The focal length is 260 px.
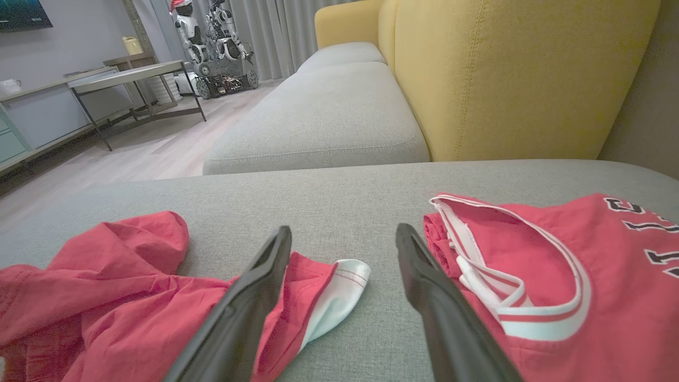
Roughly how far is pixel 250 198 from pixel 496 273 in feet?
1.001

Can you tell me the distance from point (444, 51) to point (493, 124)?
17.1 centimetres

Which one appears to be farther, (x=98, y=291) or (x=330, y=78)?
(x=330, y=78)

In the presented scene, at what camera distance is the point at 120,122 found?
2259mm

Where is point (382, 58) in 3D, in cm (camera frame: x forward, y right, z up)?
(158.8, 25.6, 94.1)

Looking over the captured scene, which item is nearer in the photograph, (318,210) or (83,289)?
(83,289)

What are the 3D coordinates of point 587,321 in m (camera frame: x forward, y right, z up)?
(0.146, 0.144, -0.063)

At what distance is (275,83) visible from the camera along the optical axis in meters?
3.246

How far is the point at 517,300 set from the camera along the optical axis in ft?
0.492

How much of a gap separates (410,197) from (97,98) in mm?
2825

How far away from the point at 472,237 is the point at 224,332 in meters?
0.216

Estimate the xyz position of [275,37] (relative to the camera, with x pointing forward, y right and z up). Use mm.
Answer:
(3219, -813, 2184)

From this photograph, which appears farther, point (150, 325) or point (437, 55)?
point (437, 55)

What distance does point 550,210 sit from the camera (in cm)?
22.5

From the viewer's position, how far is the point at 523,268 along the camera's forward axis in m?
0.196

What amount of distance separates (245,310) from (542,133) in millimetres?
582

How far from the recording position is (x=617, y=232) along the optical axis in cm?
19.2

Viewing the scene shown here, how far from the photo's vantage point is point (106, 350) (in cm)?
14.0

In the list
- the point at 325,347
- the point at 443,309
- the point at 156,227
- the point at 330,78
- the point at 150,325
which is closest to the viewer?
the point at 443,309

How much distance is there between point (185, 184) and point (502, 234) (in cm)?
46.4

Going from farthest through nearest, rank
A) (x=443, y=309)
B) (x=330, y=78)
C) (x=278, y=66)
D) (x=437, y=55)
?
(x=278, y=66) → (x=330, y=78) → (x=437, y=55) → (x=443, y=309)

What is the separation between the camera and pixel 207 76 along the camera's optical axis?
290.8 centimetres

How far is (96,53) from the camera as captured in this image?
90.37 inches
